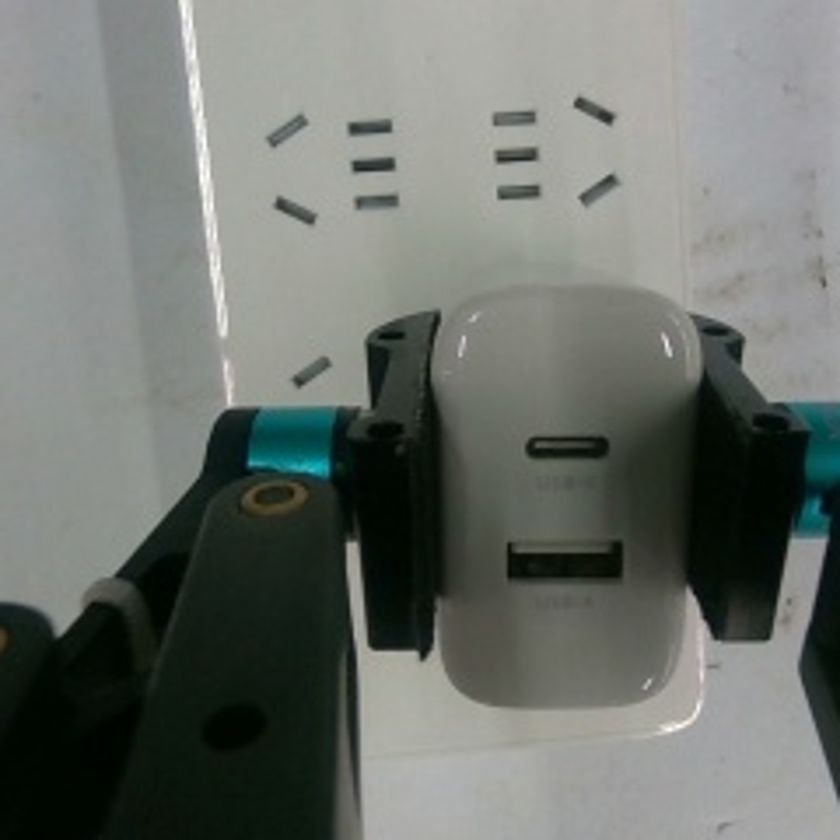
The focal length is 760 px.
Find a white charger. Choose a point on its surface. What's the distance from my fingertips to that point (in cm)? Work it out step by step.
Where the fingertips would meet: pixel (545, 463), depth ≈ 11.2 cm
White charger: pixel (565, 369), depth ≈ 9.3 cm
Forward = object depth − fingertip depth = 9.3 − 11.2 = -1.9 cm
Right of the fingertips ≈ 0.1 cm
Down from the fingertips ≈ -1.3 cm
Straight-line distance = √(forward² + right² + down²) = √((-1.9)² + 0.1² + (-1.3)²) = 2.3 cm
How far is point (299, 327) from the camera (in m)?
0.136
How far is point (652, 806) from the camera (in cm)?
18.5
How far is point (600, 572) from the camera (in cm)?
9.9
